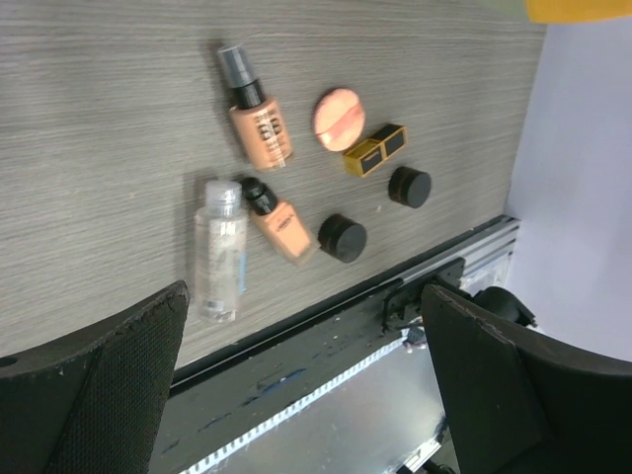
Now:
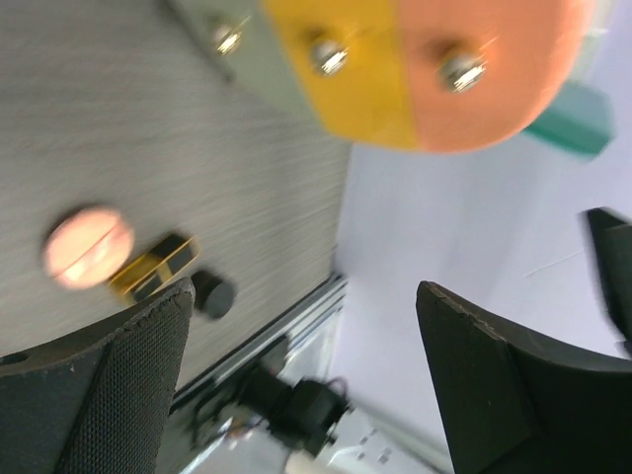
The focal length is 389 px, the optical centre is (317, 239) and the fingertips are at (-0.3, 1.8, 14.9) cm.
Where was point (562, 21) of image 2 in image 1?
out of view
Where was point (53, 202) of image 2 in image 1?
[320, 82]
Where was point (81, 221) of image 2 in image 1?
[337, 95]
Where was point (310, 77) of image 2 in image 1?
out of view
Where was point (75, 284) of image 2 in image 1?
[327, 147]
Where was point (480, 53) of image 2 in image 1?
out of view
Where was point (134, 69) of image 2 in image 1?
out of view
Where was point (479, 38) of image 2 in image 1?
out of view
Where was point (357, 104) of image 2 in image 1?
out of view
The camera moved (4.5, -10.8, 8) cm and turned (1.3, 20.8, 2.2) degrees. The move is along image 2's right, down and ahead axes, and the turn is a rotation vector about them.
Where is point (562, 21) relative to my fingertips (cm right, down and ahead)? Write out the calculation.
Same point in image 1: out of view, so can't triangulate
Estimated depth ≈ 15.6 cm
Right of the camera ≈ 10.0 cm
Down from the camera ≈ -8.9 cm
From the fingertips = (right, down, depth) - fingertips = (10.0, -8.9, 15.6) - (-0.3, 1.8, 14.9) = (10.3, -10.7, 0.7) cm
Is that point where the fingertips would close? no
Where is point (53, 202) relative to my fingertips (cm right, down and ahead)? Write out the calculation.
Same point in image 1: (320, 82)
Lens distortion: small
Without the rotation = (320, 82) rotated by (-1.3, -20.8, -2.2) degrees = (167, 85)
Disparity in y = 85 - 202 = -117 px
Pixels from centre = 85 - 239 = -154 px
Depth = (focal length * move down - pixels from centre * move ahead) / disparity = (389 * (-10.8) - (-154) * 8) / (-117) = (-4201.2 - (-1232)) / (-117) = -2969.2 / (-117) = 25.4 cm
Right of the camera ≈ -17.4 cm
Down from the camera ≈ -2.4 cm
From the fingertips = (right, down, depth) - fingertips = (-17.4, -2.4, 25.4) - (-0.3, 1.8, 14.9) = (-17.1, -4.2, 10.5) cm
Is that point where the fingertips would close? no
